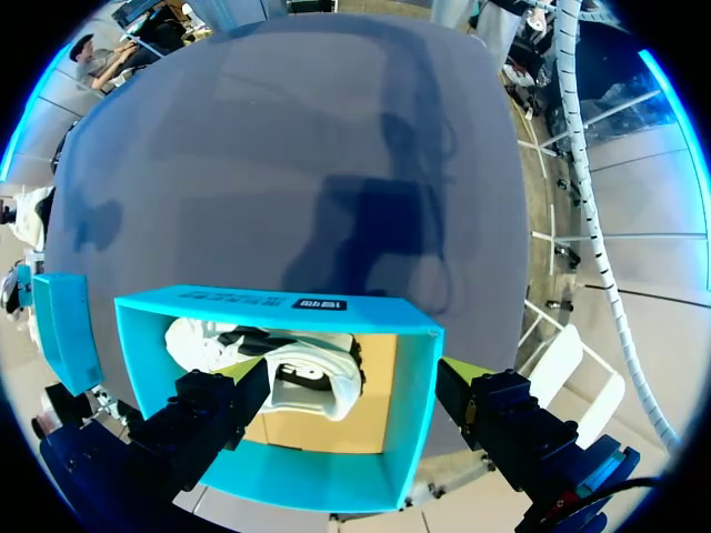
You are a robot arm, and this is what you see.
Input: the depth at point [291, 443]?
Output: Point [291, 443] sits about 32.7 cm away.
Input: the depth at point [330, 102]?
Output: Point [330, 102] sits about 30.6 cm away.
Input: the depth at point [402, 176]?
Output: Point [402, 176] sits about 31.7 cm away.
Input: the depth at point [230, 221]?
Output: Point [230, 221] sits about 31.1 cm away.
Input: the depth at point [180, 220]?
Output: Point [180, 220] sits about 30.7 cm away.
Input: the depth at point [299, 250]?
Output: Point [299, 250] sits about 31.7 cm away.
